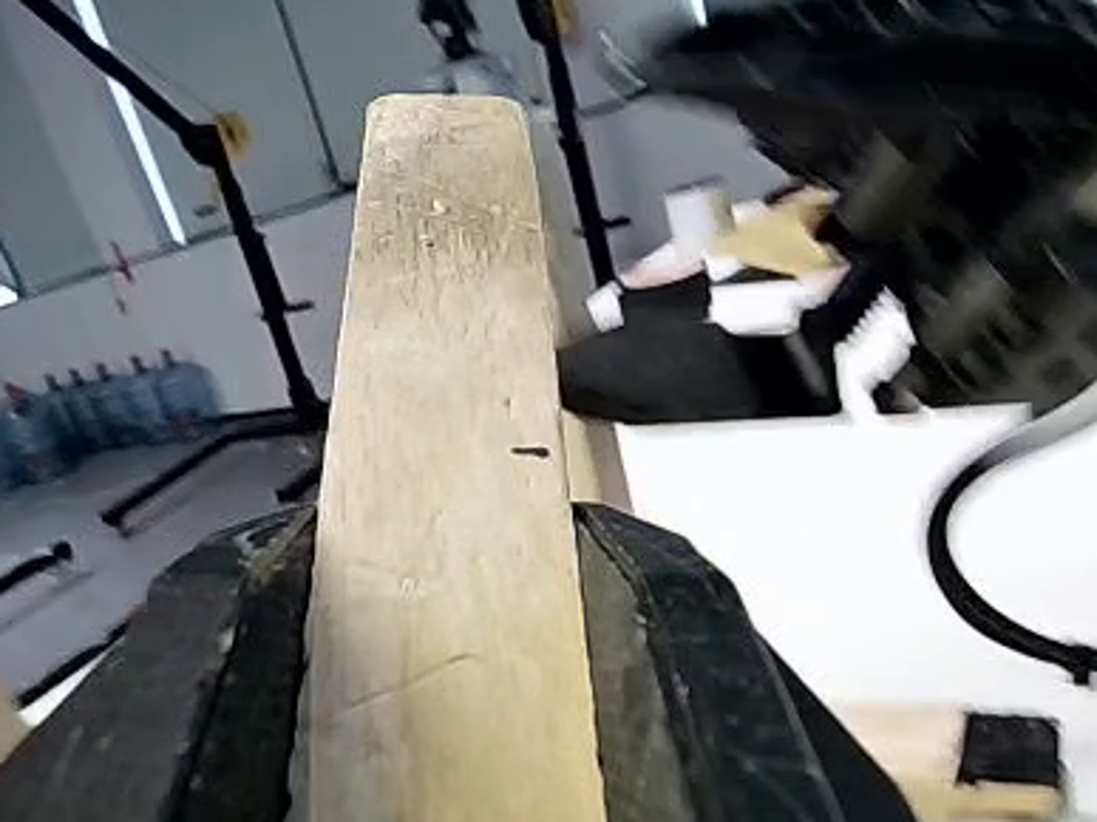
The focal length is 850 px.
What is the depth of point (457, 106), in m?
0.16
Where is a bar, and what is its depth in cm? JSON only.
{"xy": [452, 367], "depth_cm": 11.1}
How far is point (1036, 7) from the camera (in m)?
0.15
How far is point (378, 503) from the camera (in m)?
0.10
